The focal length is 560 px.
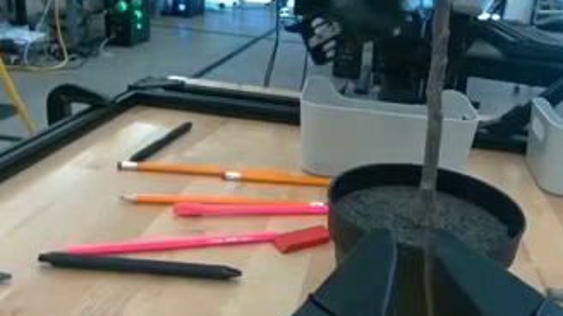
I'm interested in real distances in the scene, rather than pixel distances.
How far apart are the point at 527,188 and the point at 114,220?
443mm

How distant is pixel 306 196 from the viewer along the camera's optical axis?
0.570m

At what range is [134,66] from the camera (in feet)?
14.301

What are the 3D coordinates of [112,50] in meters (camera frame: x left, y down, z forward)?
(1.378, -0.892, 4.848)

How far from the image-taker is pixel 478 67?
1122 millimetres

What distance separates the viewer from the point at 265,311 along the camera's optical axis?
1.287 feet

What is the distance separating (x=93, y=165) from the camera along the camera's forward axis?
0.620 m

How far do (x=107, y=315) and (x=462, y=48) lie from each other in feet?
2.981

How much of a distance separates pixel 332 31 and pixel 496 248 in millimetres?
352

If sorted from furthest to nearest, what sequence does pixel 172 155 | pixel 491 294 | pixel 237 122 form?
pixel 237 122 > pixel 172 155 > pixel 491 294

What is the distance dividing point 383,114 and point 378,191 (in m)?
0.199

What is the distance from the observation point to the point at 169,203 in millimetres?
542

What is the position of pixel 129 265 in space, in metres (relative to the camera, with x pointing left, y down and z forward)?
(0.111, 0.080, 0.432)

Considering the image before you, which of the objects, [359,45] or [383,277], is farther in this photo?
[359,45]

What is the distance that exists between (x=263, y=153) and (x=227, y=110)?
0.151 metres

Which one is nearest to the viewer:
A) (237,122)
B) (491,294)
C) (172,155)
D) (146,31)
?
(491,294)

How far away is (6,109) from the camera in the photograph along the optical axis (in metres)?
3.530

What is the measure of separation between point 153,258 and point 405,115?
27.6cm

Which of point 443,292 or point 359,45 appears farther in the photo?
point 359,45

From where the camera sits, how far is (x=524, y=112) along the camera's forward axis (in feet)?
2.414

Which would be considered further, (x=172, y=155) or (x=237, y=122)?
(x=237, y=122)

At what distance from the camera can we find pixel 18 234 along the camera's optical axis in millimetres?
480

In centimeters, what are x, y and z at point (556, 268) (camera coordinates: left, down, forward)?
(-24.0, 9.7, 45.5)
